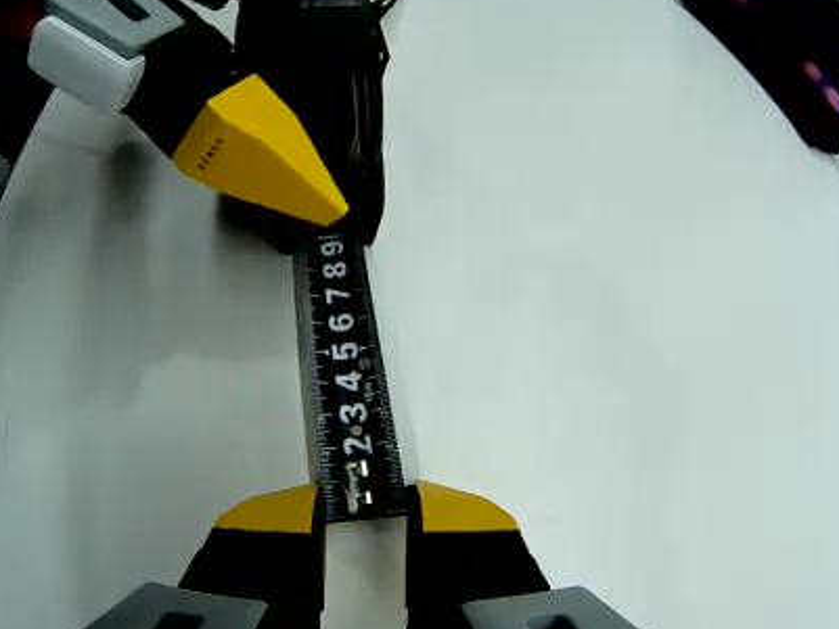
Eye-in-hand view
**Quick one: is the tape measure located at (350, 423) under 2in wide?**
Yep

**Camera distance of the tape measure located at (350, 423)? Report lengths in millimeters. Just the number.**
115

